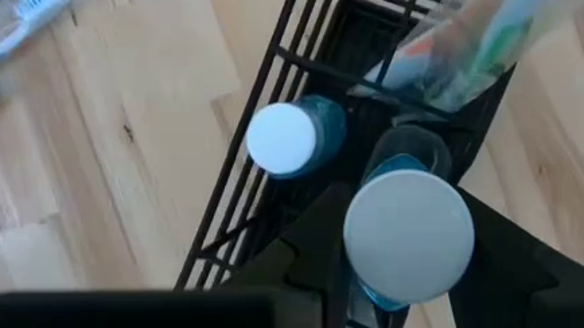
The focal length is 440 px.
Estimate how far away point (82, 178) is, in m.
0.257
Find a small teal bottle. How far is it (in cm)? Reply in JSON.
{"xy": [298, 131], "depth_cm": 13.8}
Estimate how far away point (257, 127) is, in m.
0.140
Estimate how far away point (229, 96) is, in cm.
24.7
